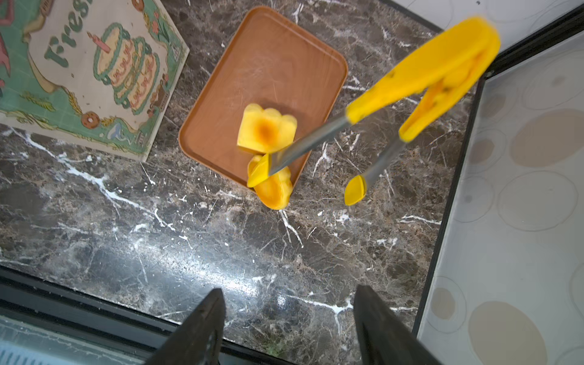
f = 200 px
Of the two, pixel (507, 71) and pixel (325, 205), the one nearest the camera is pixel (325, 205).
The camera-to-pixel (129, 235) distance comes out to 0.347 meters.
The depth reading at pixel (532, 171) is 0.374 meters.
